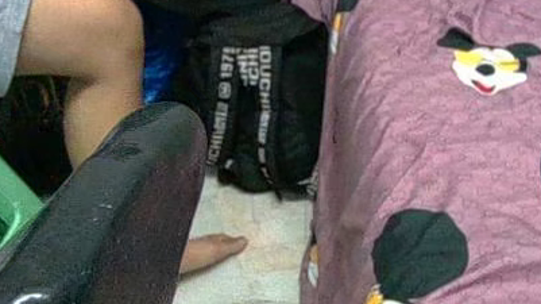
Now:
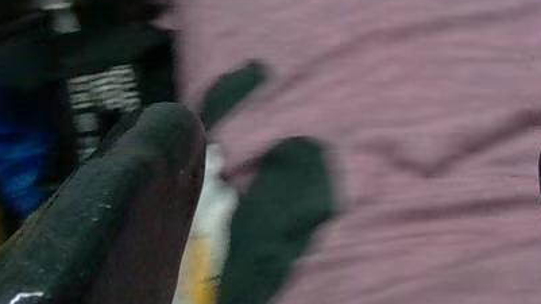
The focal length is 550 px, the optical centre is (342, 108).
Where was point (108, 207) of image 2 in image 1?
on the gripper
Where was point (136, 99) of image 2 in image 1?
[268, 80]
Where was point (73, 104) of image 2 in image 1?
[220, 72]
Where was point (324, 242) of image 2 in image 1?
out of view
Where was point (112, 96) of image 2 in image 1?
[250, 73]
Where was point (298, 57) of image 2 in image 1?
[490, 252]
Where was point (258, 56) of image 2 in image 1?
[448, 215]
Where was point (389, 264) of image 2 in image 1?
out of view
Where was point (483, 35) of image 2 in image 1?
out of view
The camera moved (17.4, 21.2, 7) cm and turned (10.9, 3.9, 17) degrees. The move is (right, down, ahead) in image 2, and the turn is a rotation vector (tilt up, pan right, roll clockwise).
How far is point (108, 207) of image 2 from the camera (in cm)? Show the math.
Match in image 1: it moves with the camera, so can't triangulate
Estimated depth ≈ 6.4 cm
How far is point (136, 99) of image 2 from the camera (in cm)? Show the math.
Match in image 1: (268, 80)
Lens distortion: small
Without the rotation = (268, 80) rotated by (-10.9, -3.9, -17) degrees = (239, 213)
Shift in y = 213 − 99 = 114 px
Pixels from centre = 213 − 108 = 105 px
Depth = (focal length × move down − pixels from centre × move ahead) ÷ shift = (550 × 21.2 − 105 × 7) ÷ 114 = (11660 − 735) ÷ 114 = 10925 ÷ 114 = 95.8 cm
